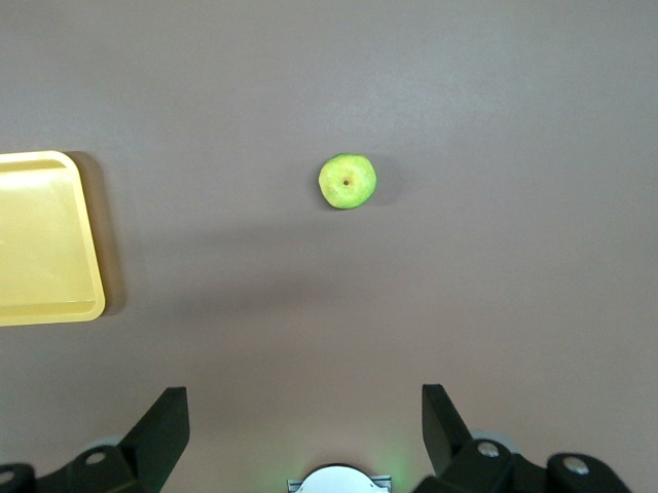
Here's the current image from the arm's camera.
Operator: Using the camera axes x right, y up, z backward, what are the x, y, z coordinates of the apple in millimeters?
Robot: (22, 93, -524)
